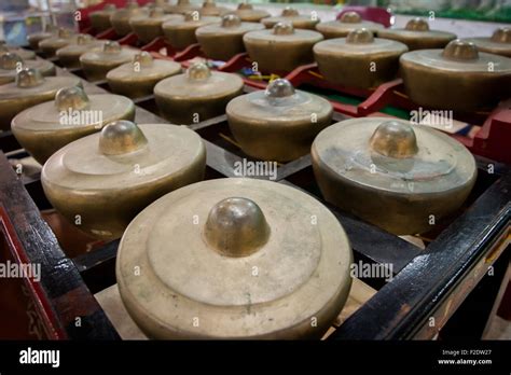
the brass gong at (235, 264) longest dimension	210 mm
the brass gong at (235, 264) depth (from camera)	506 mm
